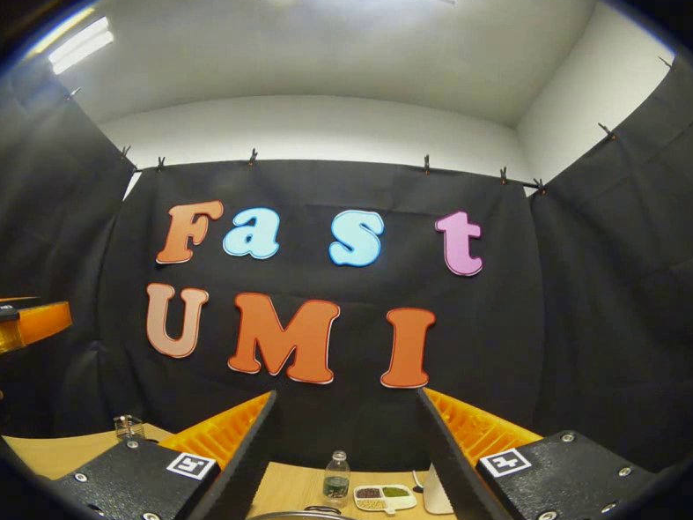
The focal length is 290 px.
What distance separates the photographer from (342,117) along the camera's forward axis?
7.811 feet

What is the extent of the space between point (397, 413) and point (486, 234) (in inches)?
33.43

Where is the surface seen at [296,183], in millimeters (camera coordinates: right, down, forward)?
(-206, -357, 1116)

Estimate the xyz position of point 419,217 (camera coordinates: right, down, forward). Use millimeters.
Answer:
(283, -189, 1060)

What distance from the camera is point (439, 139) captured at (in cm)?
234.8

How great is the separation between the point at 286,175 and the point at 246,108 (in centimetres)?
193.8

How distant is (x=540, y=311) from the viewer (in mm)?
921

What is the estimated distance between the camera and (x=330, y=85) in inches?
90.61

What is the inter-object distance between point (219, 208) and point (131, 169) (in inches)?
30.01

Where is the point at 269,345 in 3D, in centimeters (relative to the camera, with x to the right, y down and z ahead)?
(-25.0, 31.2, 85.9)

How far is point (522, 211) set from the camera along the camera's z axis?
109.8cm

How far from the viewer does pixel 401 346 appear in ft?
2.91

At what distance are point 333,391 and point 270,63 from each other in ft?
9.47

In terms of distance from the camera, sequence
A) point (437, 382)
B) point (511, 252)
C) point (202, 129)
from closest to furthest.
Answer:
point (437, 382) < point (511, 252) < point (202, 129)

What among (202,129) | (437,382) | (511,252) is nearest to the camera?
(437,382)

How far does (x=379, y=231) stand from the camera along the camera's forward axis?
1.02 meters

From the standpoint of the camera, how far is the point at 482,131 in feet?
8.05

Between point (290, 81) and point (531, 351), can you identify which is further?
point (290, 81)

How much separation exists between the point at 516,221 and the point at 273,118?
2.31 m

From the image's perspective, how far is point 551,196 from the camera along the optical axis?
1.05 m

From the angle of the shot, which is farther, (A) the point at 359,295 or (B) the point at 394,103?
(B) the point at 394,103

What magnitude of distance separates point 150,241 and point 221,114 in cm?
207.3

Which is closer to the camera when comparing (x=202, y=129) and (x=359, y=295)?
(x=359, y=295)
